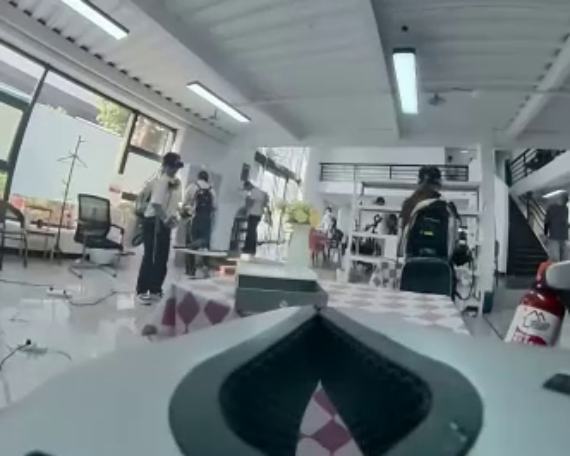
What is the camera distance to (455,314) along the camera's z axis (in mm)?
707

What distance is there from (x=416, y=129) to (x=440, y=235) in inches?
128.15

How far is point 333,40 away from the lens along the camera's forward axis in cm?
219.1

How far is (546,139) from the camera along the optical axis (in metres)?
2.916

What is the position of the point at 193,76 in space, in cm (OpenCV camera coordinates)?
(-146.0, -221.1, 342.0)

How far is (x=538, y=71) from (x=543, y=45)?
0.483 m

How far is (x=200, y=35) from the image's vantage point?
2412mm

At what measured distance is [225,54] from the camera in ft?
8.962

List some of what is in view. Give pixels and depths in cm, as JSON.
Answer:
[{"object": "bottle", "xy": [536, 311], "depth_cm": 17.1}]

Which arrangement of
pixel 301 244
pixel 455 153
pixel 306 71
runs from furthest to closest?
pixel 455 153 → pixel 306 71 → pixel 301 244

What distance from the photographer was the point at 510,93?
2.285m

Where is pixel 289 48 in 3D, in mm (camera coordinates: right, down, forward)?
(-5, -2002, 2475)

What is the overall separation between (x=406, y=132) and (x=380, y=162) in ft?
4.616

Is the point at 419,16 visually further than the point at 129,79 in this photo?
No

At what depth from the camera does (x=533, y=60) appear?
1601 millimetres

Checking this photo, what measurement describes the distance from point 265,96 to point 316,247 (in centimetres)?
337.6

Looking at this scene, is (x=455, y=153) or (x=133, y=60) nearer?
(x=133, y=60)

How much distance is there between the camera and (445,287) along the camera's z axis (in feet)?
4.750
